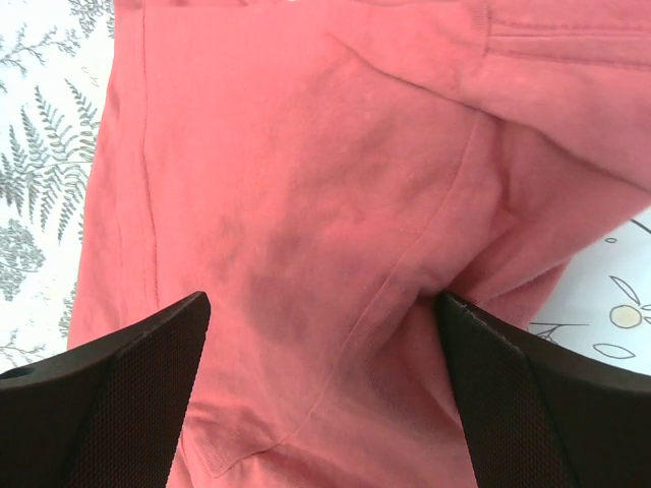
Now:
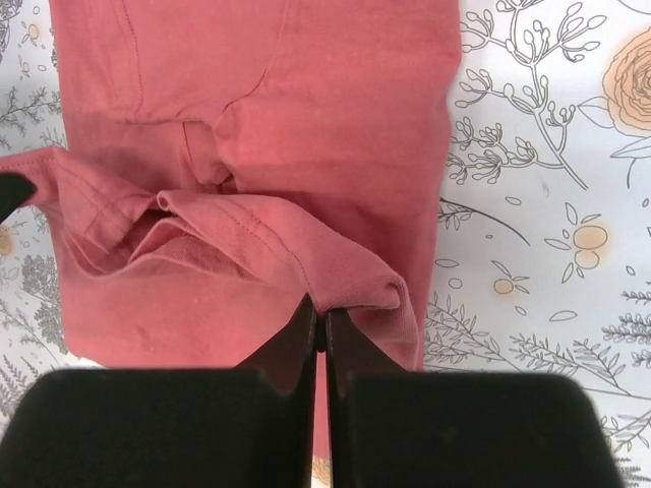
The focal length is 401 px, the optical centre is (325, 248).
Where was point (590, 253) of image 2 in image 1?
out of view
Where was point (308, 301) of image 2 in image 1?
on the gripper
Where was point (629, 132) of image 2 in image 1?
out of view
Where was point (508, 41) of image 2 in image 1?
out of view
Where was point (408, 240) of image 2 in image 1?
out of view
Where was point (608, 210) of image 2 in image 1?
out of view
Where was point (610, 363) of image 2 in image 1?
out of view
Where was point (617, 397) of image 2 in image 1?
out of view
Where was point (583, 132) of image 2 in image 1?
out of view
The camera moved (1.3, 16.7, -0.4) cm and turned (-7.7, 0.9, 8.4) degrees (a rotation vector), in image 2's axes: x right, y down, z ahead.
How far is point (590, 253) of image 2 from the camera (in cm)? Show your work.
Match in image 1: out of view, so can't triangulate
Depth by eye ~ 17.5 cm
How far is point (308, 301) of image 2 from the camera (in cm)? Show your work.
Match in image 1: it moves with the camera, so can't triangulate
Depth by eye ~ 13.0 cm
